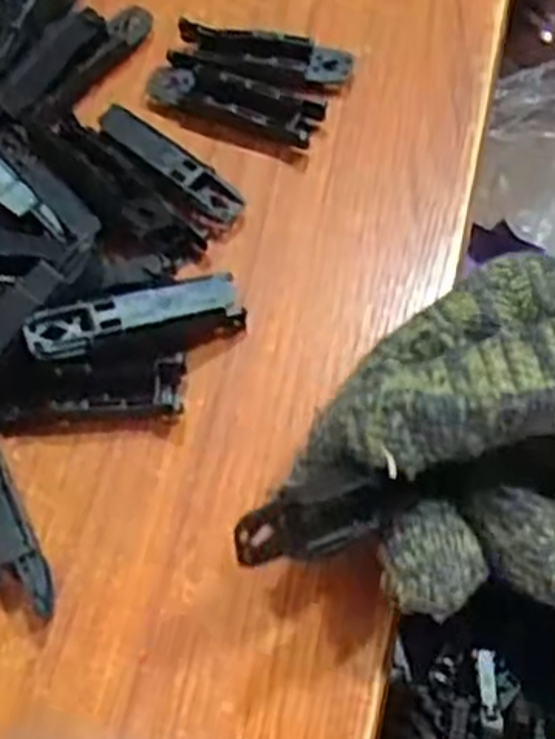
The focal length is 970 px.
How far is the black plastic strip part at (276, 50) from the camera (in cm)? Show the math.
Opposite edges: (179, 19), (352, 74)
True span ≈ 6.5 cm
Span in pixels = √((352 − 179)² + (74 − 19)²) = 182 px
Depth = focal length × true span ÷ span in pixels = 970 × 6.5 ÷ 182 = 34.6 cm
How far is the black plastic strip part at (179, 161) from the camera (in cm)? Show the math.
Opposite edges: (106, 109), (237, 217)
True span ≈ 5.7 cm
Span in pixels = √((237 − 106)² + (217 − 109)²) = 170 px
Depth = focal length × true span ÷ span in pixels = 970 × 5.7 ÷ 170 = 32.5 cm
